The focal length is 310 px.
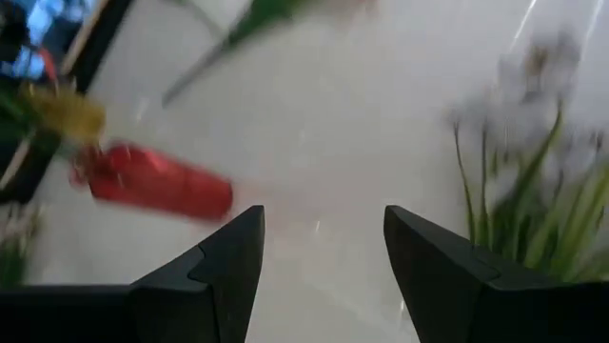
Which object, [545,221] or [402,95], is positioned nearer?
[545,221]

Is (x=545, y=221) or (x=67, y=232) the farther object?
(x=67, y=232)

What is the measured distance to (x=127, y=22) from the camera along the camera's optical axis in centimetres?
60.1

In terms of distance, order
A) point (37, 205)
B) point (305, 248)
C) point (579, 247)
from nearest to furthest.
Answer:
1. point (579, 247)
2. point (305, 248)
3. point (37, 205)

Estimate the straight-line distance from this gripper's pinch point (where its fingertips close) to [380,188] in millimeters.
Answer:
151

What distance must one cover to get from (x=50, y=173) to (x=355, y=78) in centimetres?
62.0

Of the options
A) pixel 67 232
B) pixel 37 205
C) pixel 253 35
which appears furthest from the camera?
pixel 37 205

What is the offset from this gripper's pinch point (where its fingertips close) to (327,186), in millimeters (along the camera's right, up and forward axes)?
(11, 2, 166)

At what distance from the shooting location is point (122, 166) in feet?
0.757

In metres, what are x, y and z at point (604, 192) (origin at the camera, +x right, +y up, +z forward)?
(0.165, -0.014, 0.168)

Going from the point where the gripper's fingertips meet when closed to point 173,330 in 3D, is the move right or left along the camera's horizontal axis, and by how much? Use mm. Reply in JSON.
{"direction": "left", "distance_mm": 29}

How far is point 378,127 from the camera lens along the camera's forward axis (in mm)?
266

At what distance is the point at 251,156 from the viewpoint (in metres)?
0.332

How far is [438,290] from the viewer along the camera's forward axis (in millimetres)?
73

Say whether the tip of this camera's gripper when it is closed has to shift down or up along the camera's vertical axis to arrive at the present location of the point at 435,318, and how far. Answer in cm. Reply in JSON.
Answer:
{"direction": "down", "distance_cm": 1.8}

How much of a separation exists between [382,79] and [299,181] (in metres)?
0.119

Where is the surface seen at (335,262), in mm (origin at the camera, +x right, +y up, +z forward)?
(26, -77, 253)

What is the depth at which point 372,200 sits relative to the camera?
0.825 feet

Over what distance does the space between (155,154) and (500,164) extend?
0.261m

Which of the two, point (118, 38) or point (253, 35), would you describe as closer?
point (253, 35)

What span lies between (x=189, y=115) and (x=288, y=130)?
0.166m

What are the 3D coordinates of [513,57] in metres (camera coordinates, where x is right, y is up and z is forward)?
(0.156, 0.081, 0.227)

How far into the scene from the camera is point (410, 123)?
0.830ft

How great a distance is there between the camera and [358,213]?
0.254 metres

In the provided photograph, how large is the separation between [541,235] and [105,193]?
0.959ft

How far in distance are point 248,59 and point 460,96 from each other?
0.246 metres

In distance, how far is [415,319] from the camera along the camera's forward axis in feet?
0.282
